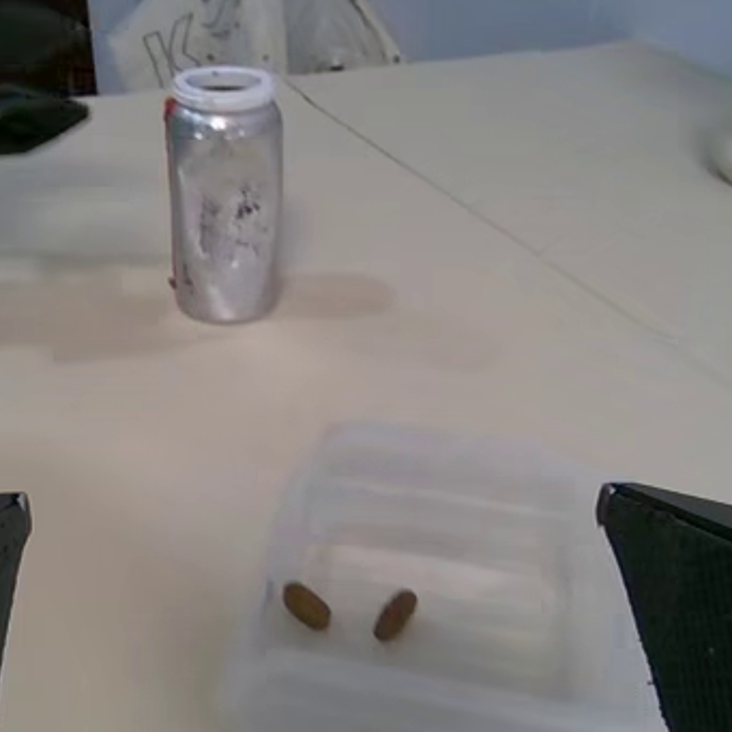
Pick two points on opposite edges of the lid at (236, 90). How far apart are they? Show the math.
Real size ≈ 4.3 cm
Endpoints: (172, 90), (273, 90)
Apparent size = 273 - 172 = 101 px
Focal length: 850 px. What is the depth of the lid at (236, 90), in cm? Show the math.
Depth = focal length · real size / apparent size = 850 · 4.3 / 101 = 36.2 cm
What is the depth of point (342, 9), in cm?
122.7
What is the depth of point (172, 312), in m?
0.417
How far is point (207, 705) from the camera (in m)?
0.236
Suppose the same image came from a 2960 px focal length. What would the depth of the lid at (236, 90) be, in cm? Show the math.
Depth = focal length · real size / apparent size = 2960 · 4.3 / 101 = 126.0 cm
